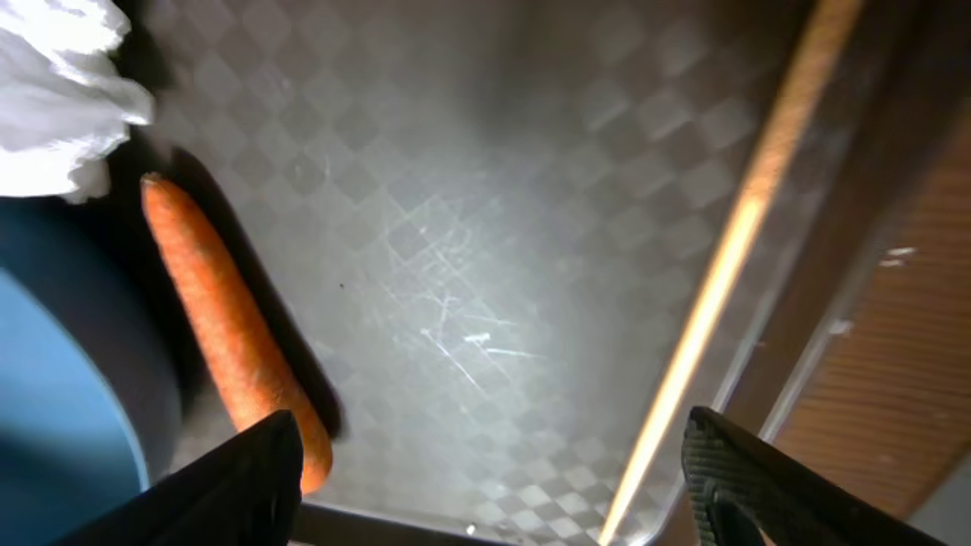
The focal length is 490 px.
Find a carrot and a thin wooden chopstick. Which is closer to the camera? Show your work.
Carrot: at (254, 379), depth ~ 17.8 cm
Thin wooden chopstick: at (736, 232), depth ~ 14.6 cm
Compare the depths: 14.6 < 17.8
Closer to the camera: thin wooden chopstick
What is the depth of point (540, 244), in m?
0.161
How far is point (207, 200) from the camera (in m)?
0.170
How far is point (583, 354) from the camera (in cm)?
17.9
